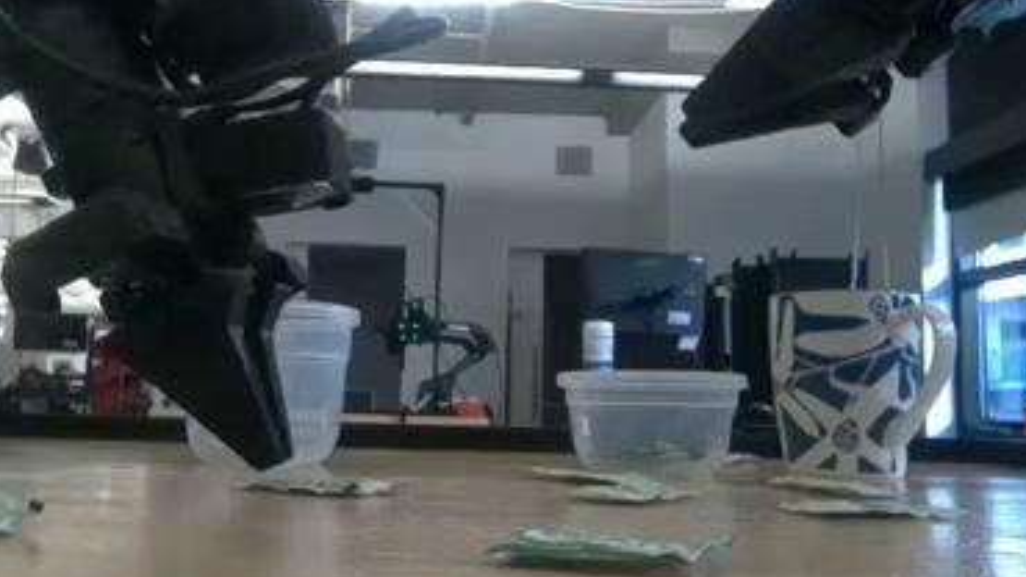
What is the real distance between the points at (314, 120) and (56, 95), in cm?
10.5
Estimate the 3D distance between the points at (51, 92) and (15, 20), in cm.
3.5
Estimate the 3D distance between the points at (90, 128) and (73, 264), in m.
0.10
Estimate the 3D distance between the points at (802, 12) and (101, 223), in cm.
26.0
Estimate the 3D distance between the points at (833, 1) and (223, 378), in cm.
26.8
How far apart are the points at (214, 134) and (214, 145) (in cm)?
0.5
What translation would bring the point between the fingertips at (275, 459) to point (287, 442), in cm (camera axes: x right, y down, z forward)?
0.4, -0.6, 0.6
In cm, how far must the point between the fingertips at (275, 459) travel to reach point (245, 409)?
2.8
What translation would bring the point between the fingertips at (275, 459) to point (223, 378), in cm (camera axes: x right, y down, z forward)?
-1.8, -3.4, -1.5
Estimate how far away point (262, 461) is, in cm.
35.8
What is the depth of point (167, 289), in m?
0.34
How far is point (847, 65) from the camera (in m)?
0.32
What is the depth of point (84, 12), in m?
0.37
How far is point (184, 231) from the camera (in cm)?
29.9
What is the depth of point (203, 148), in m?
0.36
